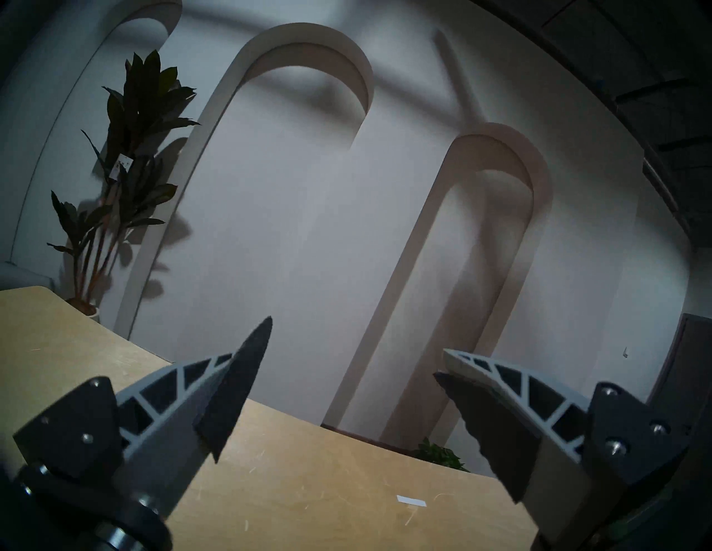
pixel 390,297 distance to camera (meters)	1.69
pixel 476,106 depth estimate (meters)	1.48
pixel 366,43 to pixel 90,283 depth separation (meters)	0.19
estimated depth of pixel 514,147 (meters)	1.66
